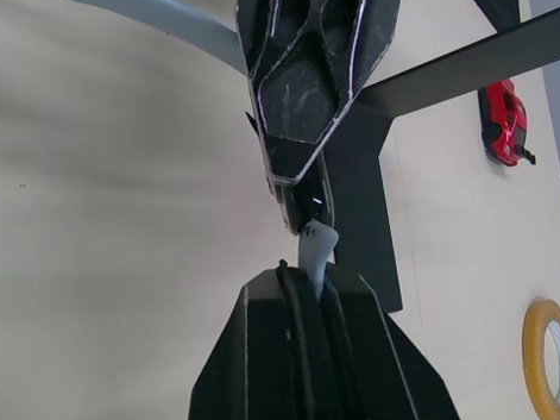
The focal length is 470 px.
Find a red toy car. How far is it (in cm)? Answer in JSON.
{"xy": [502, 110], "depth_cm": 41.7}
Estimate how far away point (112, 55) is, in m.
0.17
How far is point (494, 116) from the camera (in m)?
0.42
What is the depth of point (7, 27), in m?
0.14
